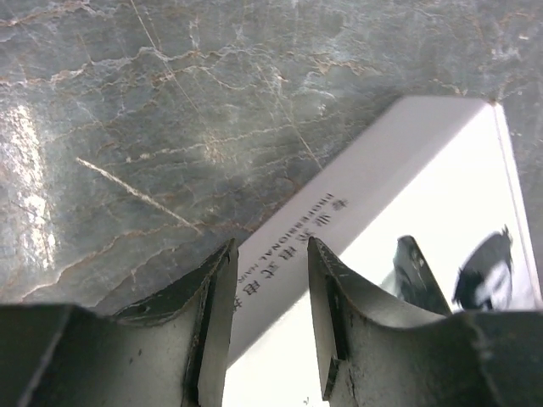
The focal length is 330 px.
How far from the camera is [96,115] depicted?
0.141 m

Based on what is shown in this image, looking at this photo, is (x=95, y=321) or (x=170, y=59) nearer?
(x=95, y=321)

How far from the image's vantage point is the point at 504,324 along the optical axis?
33mm

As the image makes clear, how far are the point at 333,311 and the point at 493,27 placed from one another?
0.251 m

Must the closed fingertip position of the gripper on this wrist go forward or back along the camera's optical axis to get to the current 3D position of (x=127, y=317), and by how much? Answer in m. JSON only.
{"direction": "back", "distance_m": 0.081}

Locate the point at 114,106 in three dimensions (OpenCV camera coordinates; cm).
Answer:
(-7.0, -4.3, 14.3)

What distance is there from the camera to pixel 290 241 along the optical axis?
0.173m

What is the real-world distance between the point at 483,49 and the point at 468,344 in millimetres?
268

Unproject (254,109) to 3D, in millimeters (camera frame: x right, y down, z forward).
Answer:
(-12, -49, 172)

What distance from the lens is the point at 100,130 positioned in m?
0.144

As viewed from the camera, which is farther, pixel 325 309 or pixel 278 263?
pixel 278 263

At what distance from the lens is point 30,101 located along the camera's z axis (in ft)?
0.426

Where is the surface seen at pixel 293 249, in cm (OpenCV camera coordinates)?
(0.8, 2.3, 16.8)

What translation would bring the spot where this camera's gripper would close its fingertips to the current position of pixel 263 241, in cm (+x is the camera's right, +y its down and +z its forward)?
(-0.5, 0.1, 3.4)

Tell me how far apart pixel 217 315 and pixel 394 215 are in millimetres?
104

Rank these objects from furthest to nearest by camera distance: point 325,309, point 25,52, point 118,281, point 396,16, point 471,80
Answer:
point 471,80
point 396,16
point 118,281
point 25,52
point 325,309

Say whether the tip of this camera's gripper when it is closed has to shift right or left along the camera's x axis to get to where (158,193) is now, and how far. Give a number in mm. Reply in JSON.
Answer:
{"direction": "left", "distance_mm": 56}

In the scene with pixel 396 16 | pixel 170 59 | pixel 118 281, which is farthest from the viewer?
pixel 396 16

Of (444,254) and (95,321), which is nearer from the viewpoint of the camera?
(95,321)

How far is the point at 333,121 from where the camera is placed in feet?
0.642

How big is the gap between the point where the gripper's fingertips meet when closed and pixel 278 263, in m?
0.020

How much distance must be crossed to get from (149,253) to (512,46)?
11.40 inches

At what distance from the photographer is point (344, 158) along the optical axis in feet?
0.656

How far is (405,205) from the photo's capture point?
0.164m

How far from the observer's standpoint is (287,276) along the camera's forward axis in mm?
158

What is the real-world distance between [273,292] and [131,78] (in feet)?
0.375

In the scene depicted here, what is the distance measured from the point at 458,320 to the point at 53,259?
0.169m
